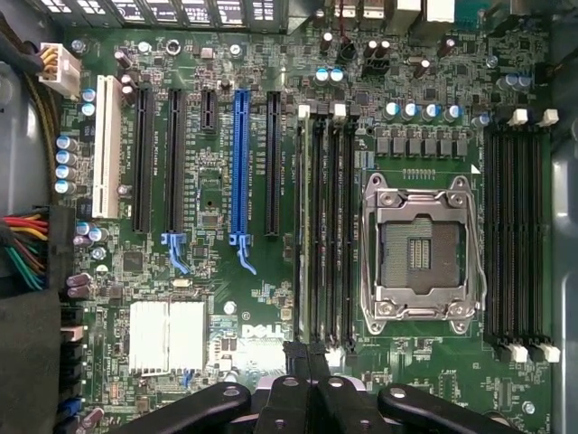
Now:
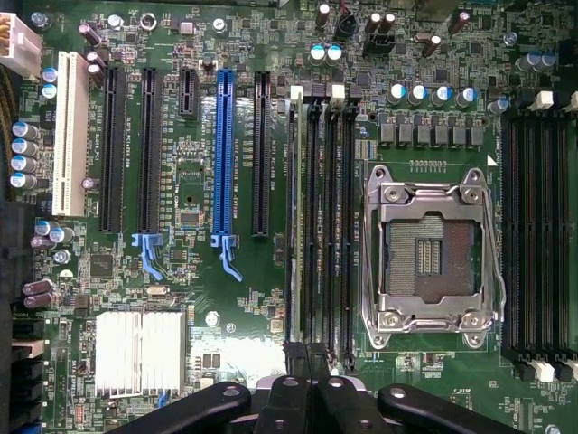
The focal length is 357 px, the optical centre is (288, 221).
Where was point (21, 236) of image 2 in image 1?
[64, 235]
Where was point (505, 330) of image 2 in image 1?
[486, 318]
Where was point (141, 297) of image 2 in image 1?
[167, 288]
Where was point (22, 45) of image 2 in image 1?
[67, 71]
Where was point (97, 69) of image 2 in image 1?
[130, 90]
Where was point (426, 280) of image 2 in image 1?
[417, 274]
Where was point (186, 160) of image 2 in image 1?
[207, 169]
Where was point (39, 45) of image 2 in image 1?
[79, 69]
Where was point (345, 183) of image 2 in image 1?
[346, 189]
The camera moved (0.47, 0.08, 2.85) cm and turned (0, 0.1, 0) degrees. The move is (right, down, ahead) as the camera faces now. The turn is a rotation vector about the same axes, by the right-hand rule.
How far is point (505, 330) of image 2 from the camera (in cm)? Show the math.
In image 1: (486, 318)
Lens distortion: small
Without the rotation = (486, 318) rotated by (0, -0.1, 0) degrees = (485, 318)
Shift in x = 485 - 505 = -20 px
Pixels from centre = 485 - 288 = 197 px
Depth = (focal length * move right - pixels from centre * move ahead) / shift = (357 * 0.47 - 197 * 2.85) / (-20) = (167.79 - 561.45) / (-20) = -393.66 / (-20) = 19.7 cm
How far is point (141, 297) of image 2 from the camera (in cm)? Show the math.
In image 1: (167, 288)
Lens distortion: small
Without the rotation = (167, 288) rotated by (0, -0.1, 0) degrees = (166, 288)
Shift in x = 166 - 141 = 25 px
Pixels from centre = 166 - 288 = -122 px
Depth = (focal length * move right - pixels from centre * move ahead) / shift = (357 * 0.47 - (-122) * 2.85) / 25 = (167.79 - (-347.7)) / 25 = 515.49 / 25 = 20.6 cm
